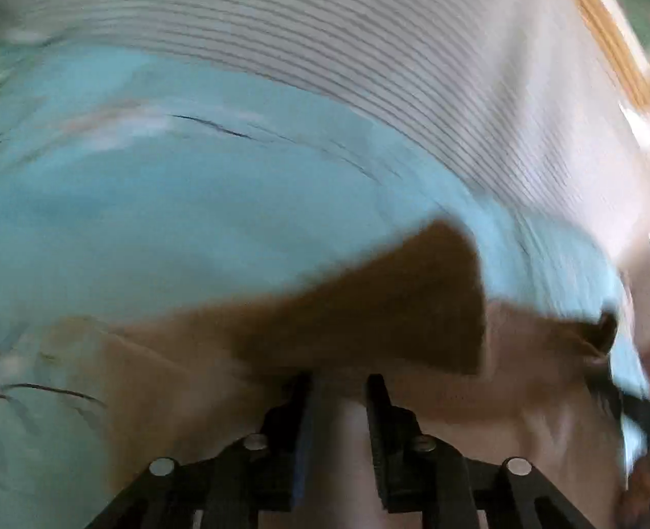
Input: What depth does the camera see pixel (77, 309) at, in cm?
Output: 10.2cm.
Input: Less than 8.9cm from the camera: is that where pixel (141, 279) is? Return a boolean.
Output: False
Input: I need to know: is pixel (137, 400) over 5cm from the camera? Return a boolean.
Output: True
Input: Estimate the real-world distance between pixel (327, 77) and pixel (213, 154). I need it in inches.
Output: 5.8in.
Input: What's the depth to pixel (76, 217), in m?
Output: 0.116m.
